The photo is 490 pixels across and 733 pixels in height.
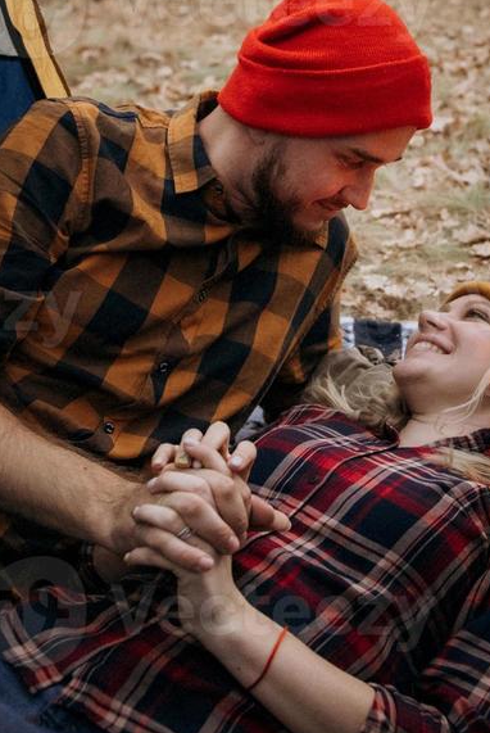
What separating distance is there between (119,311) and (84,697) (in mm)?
848

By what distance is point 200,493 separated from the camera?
196cm

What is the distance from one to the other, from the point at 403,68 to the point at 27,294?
952mm

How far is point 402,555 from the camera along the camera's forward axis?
6.85 ft

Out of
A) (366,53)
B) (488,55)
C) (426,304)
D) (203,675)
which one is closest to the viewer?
(203,675)

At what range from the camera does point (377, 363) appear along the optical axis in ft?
9.28

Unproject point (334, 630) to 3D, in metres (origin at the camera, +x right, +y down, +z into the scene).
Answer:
(0.16, 0.48, 2.03)

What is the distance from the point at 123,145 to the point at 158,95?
4379mm

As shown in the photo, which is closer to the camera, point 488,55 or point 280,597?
point 280,597

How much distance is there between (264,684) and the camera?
1.86 m

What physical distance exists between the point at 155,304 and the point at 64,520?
58 cm

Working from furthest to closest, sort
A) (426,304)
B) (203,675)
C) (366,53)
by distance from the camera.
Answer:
(426,304)
(366,53)
(203,675)

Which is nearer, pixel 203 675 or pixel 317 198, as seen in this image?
pixel 203 675

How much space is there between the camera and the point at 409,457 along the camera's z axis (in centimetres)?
234

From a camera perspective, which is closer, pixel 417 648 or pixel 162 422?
pixel 417 648

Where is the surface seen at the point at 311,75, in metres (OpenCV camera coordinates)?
(0.14, -0.63, 2.37)

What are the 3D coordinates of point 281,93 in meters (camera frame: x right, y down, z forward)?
(0.08, -0.60, 2.39)

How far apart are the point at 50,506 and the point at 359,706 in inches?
27.3

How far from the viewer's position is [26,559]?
2.37 metres

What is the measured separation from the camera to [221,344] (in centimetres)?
259

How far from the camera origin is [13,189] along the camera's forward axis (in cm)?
227

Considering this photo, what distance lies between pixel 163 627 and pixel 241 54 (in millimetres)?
1290

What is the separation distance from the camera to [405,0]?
7846 mm
